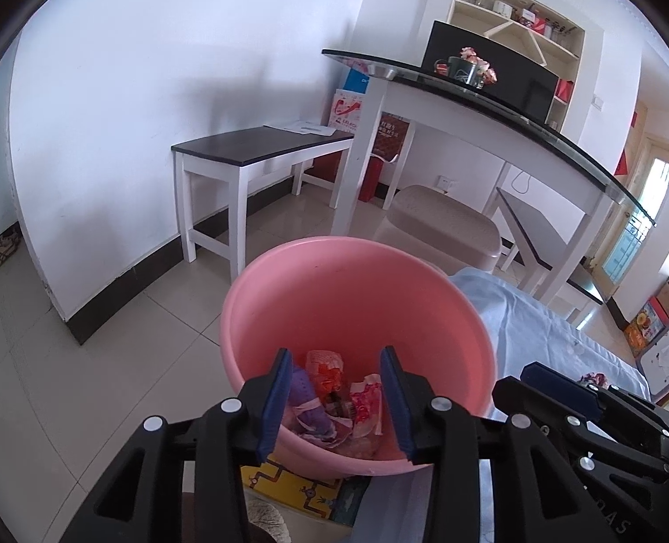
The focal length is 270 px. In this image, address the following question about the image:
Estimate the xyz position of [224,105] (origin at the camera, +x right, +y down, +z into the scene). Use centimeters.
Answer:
(-40.6, -62.1, 81.2)

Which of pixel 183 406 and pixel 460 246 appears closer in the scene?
pixel 460 246

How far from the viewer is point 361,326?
328 mm

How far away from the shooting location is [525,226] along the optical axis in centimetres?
81.2

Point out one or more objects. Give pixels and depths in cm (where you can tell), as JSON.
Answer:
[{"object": "glass-topped white table", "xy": [472, 103]}, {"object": "pink bucket", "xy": [340, 305], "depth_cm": 31.5}]

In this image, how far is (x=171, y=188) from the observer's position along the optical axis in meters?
0.78

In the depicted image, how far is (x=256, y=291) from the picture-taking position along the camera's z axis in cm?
22.5

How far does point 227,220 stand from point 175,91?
0.64m

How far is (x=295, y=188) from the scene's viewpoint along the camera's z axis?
1.62m

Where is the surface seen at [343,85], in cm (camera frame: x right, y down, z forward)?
(5.5, -117.6, 142.0)

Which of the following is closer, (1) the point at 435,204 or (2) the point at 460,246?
(2) the point at 460,246

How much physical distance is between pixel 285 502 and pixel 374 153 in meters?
1.69

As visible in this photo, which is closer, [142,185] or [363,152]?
[363,152]

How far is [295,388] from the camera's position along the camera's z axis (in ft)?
0.93

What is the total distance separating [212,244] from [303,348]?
683 millimetres

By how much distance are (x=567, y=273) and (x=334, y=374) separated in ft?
2.13

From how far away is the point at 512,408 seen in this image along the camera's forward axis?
99 mm

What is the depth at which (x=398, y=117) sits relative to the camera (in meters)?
1.40
